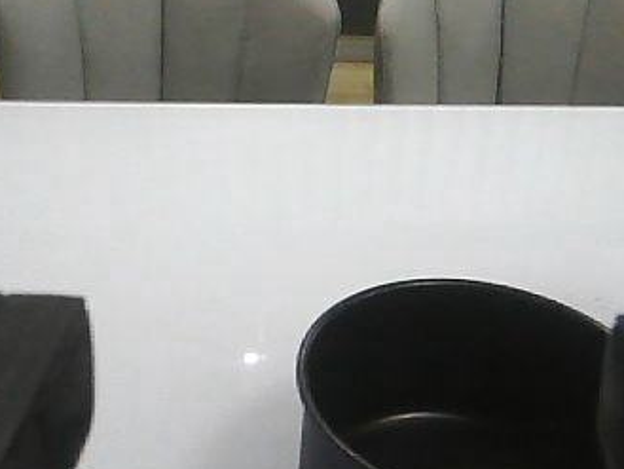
[request] How much distance separates the camera from the point at (251, 261)?
[reply] From where the picture was taken, the point at (251, 261) is about 67.9 cm away.
[request] What depth would a depth sensor at the camera report for the point at (499, 297)?
[reply] The range from the camera to the point at (499, 297) is 48.5 cm.
[request] The point at (279, 447) or the point at (25, 109), farther from camera?
[reply] Of the point at (279, 447) and the point at (25, 109), the more remote from the camera is the point at (25, 109).
[request] I want to know how far the point at (361, 285) is from the camera.
[reply] In camera coordinates, the point at (361, 285) has a depth of 65.7 cm.
